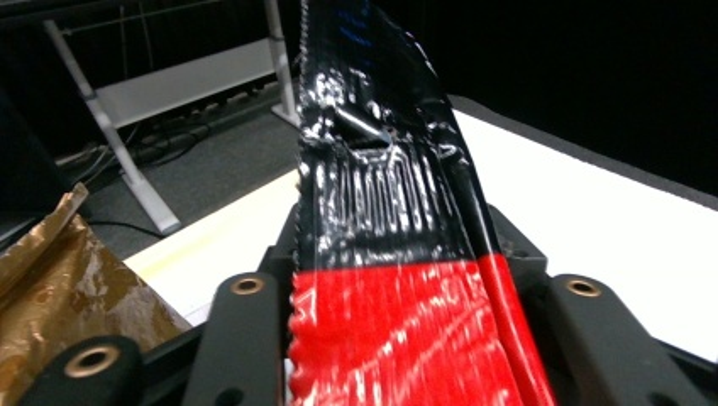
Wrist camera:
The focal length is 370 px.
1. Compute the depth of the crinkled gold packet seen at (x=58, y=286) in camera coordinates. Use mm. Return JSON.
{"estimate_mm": 72}
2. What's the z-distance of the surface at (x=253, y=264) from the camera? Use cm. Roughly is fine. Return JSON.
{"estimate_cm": 30}
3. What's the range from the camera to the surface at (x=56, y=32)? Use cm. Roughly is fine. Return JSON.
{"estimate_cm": 107}
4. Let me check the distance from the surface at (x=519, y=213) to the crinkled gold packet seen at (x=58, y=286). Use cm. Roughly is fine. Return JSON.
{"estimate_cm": 33}
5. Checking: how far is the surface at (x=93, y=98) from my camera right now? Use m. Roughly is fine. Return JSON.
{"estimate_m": 1.22}
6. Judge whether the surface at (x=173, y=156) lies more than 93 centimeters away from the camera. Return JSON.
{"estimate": true}
